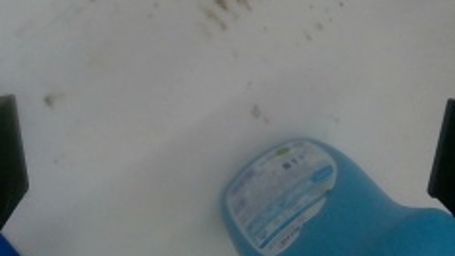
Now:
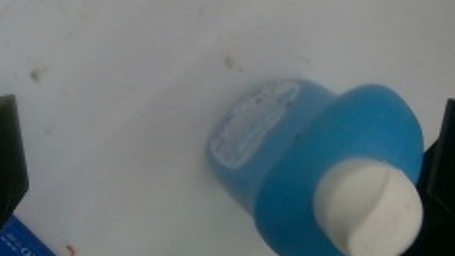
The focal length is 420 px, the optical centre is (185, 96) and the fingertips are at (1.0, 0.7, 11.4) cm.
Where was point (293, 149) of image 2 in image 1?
out of view
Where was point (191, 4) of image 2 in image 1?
[225, 46]
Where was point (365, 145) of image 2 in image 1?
out of view
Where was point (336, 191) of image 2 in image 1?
out of view
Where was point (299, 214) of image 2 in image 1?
out of view
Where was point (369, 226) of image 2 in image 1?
out of view
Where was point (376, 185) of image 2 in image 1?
out of view
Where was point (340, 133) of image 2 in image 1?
out of view
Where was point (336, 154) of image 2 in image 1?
out of view
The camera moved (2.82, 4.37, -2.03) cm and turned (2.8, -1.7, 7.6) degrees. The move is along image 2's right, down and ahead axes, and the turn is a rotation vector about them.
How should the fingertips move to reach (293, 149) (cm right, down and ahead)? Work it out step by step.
Same point in image 1: out of view, so can't triangulate
Estimated depth ≈ 16.3 cm
Right of the camera = (x - centre x) * depth / focal length = (293 - 185) * 16.3 / 420 = 4.2 cm
Down from the camera = (y - centre y) * depth / focal length = (149 - 96) * 16.3 / 420 = 2.1 cm
From the fingertips = (right, down, depth) - fingertips = (4.2, 2.1, 16.3) - (1.0, 0.7, 11.4) = (3.2, 1.4, 4.9) cm
Between the fingers? no
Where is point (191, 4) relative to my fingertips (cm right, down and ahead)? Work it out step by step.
Same point in image 1: (225, 46)
Lens distortion: small
Without the rotation = (225, 46) rotated by (-2.8, 1.7, -7.6) degrees = (232, 61)
Shift in y = 61 - 4 = 57 px
Pixels from centre = 61 - 96 = -35 px
Depth = (focal length * move down - pixels from centre * move ahead) / shift = (420 * 4.37 - (-35) * (-2.03)) / 57 = (1835.4 - 71.05) / 57 = 1764.35 / 57 = 31.0 cm
Right of the camera = (x - centre x) * depth / focal length = (191 - 185) * 31.0 / 420 = 0.4 cm
Down from the camera = (y - centre y) * depth / focal length = (4 - 96) * 31.0 / 420 = -6.8 cm
From the fingertips = (right, down, depth) - fingertips = (0.4, -6.8, 31.0) - (1.0, 0.7, 11.4) = (-0.6, -7.5, 19.6) cm
Between the fingers? no
